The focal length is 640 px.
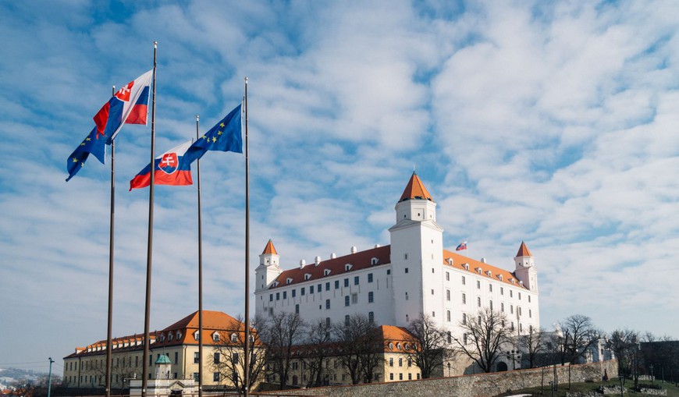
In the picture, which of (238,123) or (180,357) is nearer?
(238,123)

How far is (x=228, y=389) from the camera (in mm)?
71562

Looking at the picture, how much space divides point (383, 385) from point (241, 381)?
1728 cm

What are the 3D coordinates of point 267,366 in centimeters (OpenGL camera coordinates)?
(-872, -2026, -7681)

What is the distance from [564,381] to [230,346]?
135 feet

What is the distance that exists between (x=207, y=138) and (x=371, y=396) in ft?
120

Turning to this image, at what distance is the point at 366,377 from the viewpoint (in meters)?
74.9

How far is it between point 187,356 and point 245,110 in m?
57.8

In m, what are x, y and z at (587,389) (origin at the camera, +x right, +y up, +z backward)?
(29.88, -23.05, -76.69)

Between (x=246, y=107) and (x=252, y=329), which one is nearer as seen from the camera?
(x=246, y=107)

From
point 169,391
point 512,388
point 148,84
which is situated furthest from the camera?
point 512,388

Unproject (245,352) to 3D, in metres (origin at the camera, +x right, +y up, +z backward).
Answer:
(-3.69, -6.06, -24.94)

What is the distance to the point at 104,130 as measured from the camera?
26.2 meters

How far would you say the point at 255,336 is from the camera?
75.9 meters

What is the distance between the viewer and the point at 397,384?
59125 mm

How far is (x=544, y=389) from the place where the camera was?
2867 inches

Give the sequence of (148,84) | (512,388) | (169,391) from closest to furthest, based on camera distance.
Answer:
1. (148,84)
2. (169,391)
3. (512,388)

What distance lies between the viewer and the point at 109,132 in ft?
85.6

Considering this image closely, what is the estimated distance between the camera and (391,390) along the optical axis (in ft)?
191

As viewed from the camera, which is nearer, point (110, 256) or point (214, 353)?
point (110, 256)

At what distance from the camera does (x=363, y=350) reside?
7506 centimetres

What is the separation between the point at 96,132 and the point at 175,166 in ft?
12.8

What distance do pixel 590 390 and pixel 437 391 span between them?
25452mm
